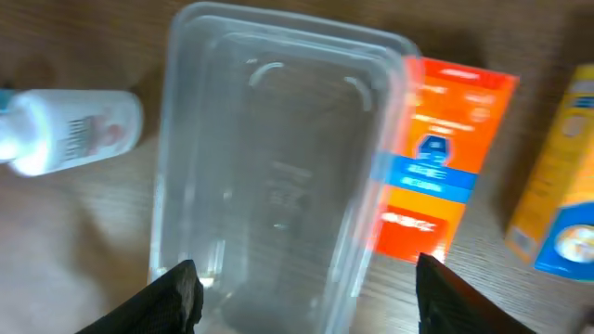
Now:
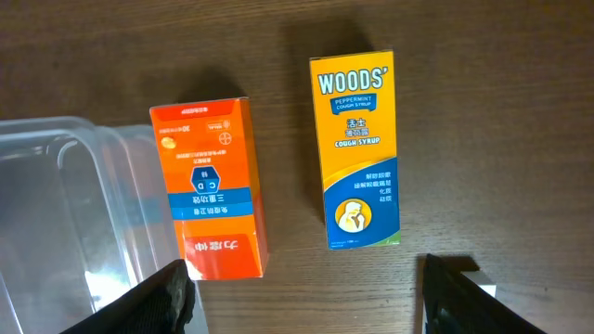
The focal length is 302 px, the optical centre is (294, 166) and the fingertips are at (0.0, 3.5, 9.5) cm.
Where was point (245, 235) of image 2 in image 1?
[446, 222]
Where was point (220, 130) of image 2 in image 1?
[477, 104]
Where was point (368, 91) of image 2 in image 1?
out of view
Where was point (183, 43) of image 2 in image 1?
out of view
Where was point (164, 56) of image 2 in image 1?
[422, 3]
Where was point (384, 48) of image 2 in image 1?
out of view
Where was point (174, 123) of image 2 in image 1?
[430, 80]
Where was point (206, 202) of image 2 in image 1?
[421, 174]
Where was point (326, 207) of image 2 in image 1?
[557, 225]
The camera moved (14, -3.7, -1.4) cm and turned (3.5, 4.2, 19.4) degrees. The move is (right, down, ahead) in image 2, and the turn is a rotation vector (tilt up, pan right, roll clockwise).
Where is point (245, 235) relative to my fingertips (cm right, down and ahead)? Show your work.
In image 1: (446, 222)
Lens distortion: small
With the camera's turn undone = (446, 222) rotated by (-3.5, -4.2, -19.4) degrees = (433, 190)
Shift in x = 433 - 245 = 188 px
Pixels from centre = 433 - 294 = 139 px
Depth = (focal length * move right - pixels from centre * move ahead) / shift = (302 * 14 - 139 * (-1.4)) / 188 = (4228 - (-194.6)) / 188 = 4422.6 / 188 = 23.5 cm
Right of the camera = (x - centre x) * depth / focal length = (245 - 294) * 23.5 / 302 = -3.8 cm
Down from the camera = (y - centre y) * depth / focal length = (235 - 166) * 23.5 / 302 = 5.4 cm
From the fingertips = (right, down, depth) - fingertips = (-3.8, 5.4, 23.5) - (0.0, 3.5, 9.5) = (-3.8, 1.9, 14.0) cm
Between the fingers? no
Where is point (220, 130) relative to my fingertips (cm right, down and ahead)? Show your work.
In image 1: (477, 104)
Lens distortion: small
With the camera's turn undone = (477, 104) rotated by (-3.5, -4.2, -19.4) degrees = (420, 74)
Shift in x = 420 - 220 = 200 px
Pixels from centre = 420 - 294 = 126 px
Depth = (focal length * move right - pixels from centre * move ahead) / shift = (302 * 14 - 126 * (-1.4)) / 200 = (4228 - (-176.4)) / 200 = 4404.4 / 200 = 22.0 cm
Right of the camera = (x - centre x) * depth / focal length = (220 - 294) * 22.0 / 302 = -5.4 cm
Down from the camera = (y - centre y) * depth / focal length = (130 - 166) * 22.0 / 302 = -2.6 cm
From the fingertips = (right, down, depth) - fingertips = (-5.4, -2.6, 22.0) - (0.0, 3.5, 9.5) = (-5.4, -6.1, 12.5) cm
Between the fingers? no
